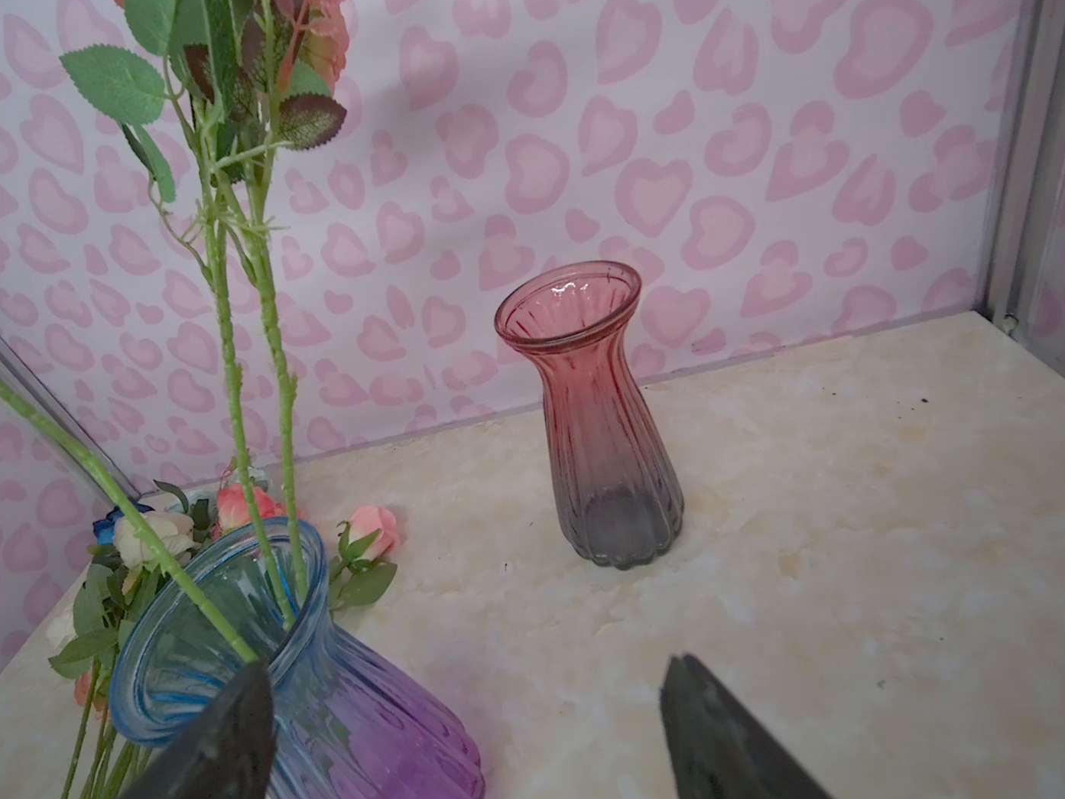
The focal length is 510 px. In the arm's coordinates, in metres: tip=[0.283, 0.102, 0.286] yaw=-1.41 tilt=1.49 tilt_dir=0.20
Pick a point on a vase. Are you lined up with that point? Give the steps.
Vase: pixel (635, 514)
Spot straight below the gripper: below the picture
Error right in the picture ≈ 0.055 m
Error up in the picture ≈ 0.232 m
Picture right, in the arm's axes = (cos(yaw), sin(yaw)) = (cos(-1.41), sin(-1.41)) = (0.160, -0.987)
Picture up, in the arm's axes = (-sin(yaw), cos(yaw)) = (0.987, 0.160)
Move = error right * picture right + error up * picture up = 0.055 * (0.160, -0.987) + 0.232 * (0.987, 0.160) = (0.238, -0.017) m
Target = tip + move = (0.283, 0.102) + (0.238, -0.017) = (0.521, 0.085) m
Distance to move = sqrt(0.238^2 + (-0.017)^2) = 0.239 m
Lined up (within 0.02 m)? 0.239 >= 0.02, so no
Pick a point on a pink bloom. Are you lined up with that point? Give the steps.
Pink bloom: pixel (371, 521)
Spot straight below the gripper: below the picture
Error right in the picture ≈ -0.188 m
Error up in the picture ≈ 0.322 m
Picture right, in the arm's axes = (cos(yaw), sin(yaw)) = (cos(-1.41), sin(-1.41)) = (0.160, -0.987)
Picture up, in the arm's axes = (-sin(yaw), cos(yaw)) = (0.987, 0.160)
Move = error right * picture right + error up * picture up = -0.188 * (0.160, -0.987) + 0.322 * (0.987, 0.160) = (0.288, 0.237) m
Target = tip + move = (0.283, 0.102) + (0.288, 0.237) = (0.571, 0.339) m
Distance to move = sqrt(0.288^2 + 0.237^2) = 0.373 m
Lined up (within 0.02 m)? 0.373 >= 0.02, so no
